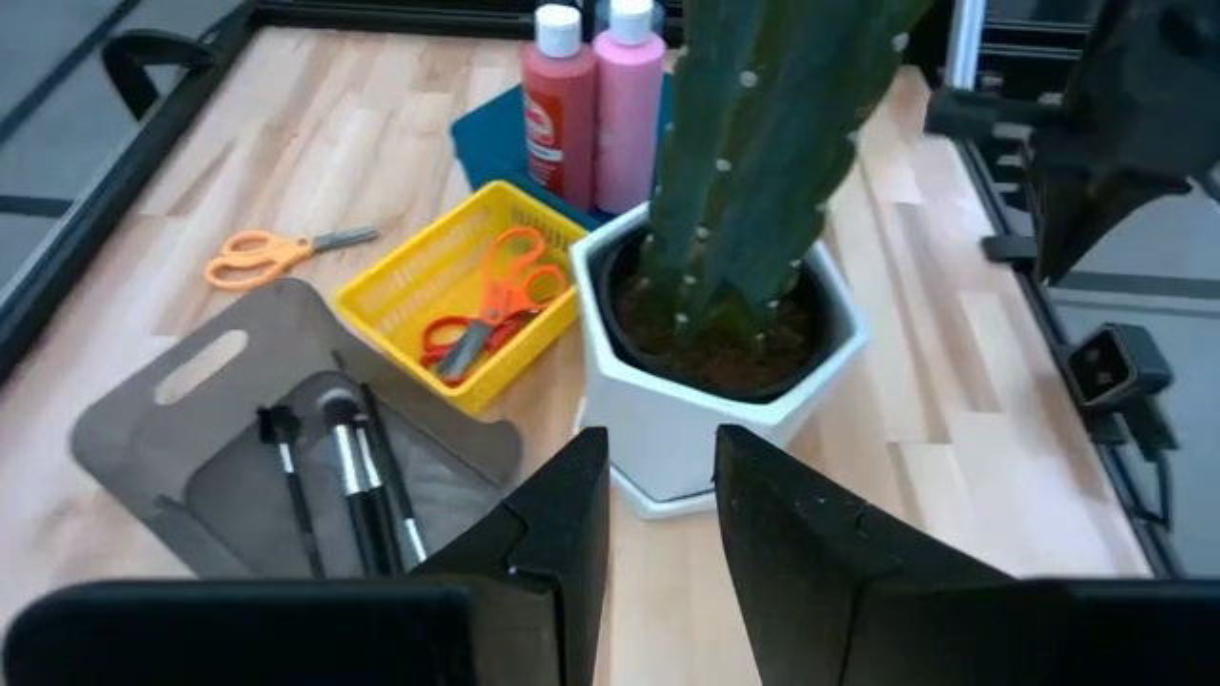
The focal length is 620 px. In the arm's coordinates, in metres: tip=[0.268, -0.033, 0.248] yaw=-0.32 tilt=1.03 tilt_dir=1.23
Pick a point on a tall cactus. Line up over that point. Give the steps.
Tall cactus: at (765, 132)
Where the gripper would land: below the picture
Gap right in the picture ≈ 0.037 m
Gap up in the picture ≈ 0.114 m
Picture right, in the arm's axes = (cos(yaw), sin(yaw)) = (cos(-0.32), sin(-0.32)) = (0.949, -0.315)
Picture up, in the arm's axes = (-sin(yaw), cos(yaw)) = (0.315, 0.949)
Move = gap right * picture right + gap up * picture up = 0.037 * (0.949, -0.315) + 0.114 * (0.315, 0.949) = (0.071, 0.097) m
Goal = tip + move = (0.268, -0.033) + (0.071, 0.097) = (0.339, 0.064) m
Length of the move = sqrt(0.071^2 + 0.097^2) = 0.120 m
Lined up already (within 0.02 m)? 0.120 >= 0.02, so no
